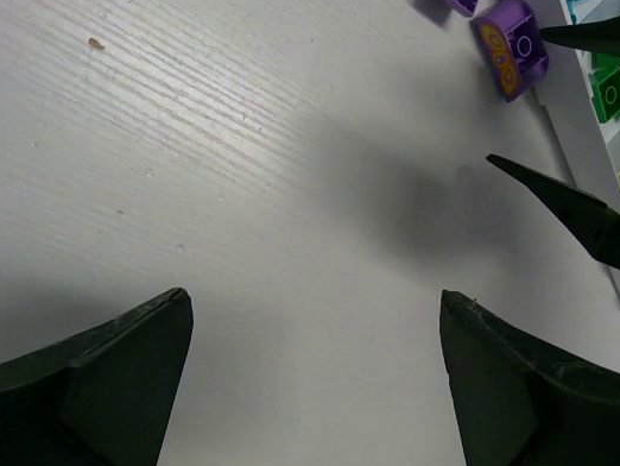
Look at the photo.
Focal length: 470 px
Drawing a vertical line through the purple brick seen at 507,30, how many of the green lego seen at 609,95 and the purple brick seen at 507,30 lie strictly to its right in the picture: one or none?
One
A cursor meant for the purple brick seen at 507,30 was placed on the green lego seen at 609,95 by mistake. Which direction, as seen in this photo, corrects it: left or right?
Left
